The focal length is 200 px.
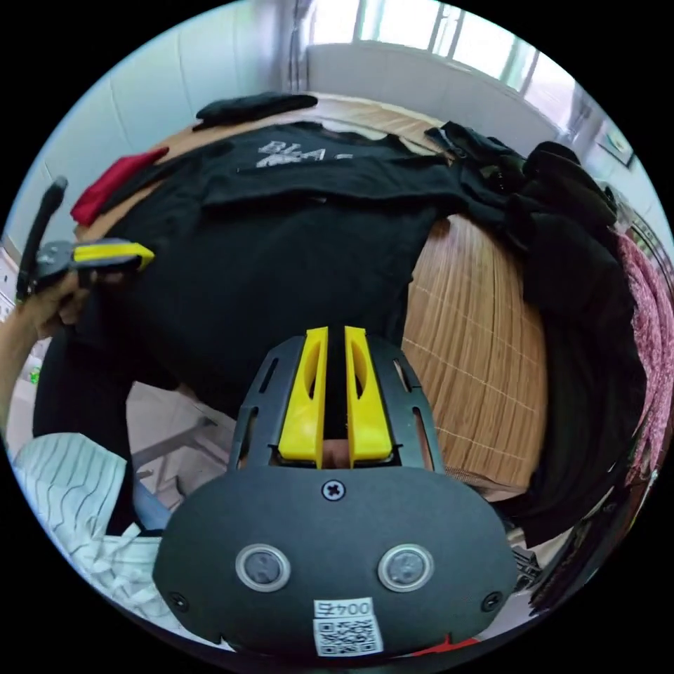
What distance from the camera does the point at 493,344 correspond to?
0.747 feet

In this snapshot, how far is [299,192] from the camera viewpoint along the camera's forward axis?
23.8 centimetres

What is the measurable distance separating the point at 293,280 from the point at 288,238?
0.216 feet

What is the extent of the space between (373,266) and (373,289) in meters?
0.034

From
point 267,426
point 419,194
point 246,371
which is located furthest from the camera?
point 419,194

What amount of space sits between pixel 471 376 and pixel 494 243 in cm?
30.6

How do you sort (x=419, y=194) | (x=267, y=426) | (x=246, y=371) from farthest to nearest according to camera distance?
(x=419, y=194) → (x=246, y=371) → (x=267, y=426)

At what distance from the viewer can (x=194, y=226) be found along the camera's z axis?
23.0cm

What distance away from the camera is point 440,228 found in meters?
0.283

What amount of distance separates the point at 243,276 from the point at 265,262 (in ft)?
0.105

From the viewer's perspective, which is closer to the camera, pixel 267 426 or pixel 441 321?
pixel 267 426

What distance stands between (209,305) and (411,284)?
0.817 ft

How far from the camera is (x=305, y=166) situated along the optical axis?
28.7 centimetres

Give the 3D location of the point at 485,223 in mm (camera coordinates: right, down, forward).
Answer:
(318, -248, 294)

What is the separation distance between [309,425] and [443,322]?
0.223m

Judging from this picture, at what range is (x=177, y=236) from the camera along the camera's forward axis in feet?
0.731

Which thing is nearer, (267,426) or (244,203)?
(267,426)

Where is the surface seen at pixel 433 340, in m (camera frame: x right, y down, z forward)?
(0.119, -0.003, 0.218)

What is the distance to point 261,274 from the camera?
0.211 metres

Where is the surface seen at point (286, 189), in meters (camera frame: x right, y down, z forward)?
(-0.069, -0.224, 0.233)

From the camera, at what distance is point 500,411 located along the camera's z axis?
0.202 metres

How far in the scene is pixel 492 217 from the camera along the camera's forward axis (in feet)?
0.938
